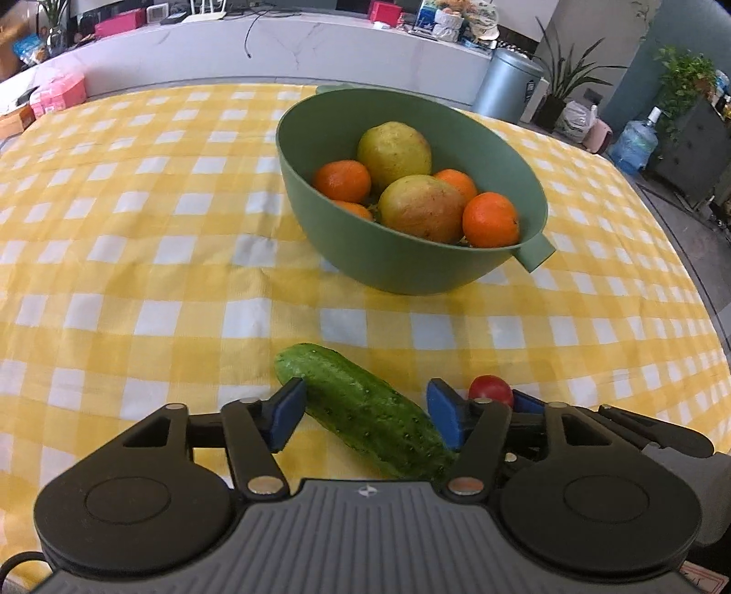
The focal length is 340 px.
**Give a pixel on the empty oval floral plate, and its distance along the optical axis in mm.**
No empty oval floral plate in this image.

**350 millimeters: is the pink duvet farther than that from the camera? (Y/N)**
Not found.

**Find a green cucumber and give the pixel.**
(366, 414)

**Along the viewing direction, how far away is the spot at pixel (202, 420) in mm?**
90

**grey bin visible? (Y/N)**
Y.

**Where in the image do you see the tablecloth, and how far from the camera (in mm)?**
(137, 274), 204 millimeters

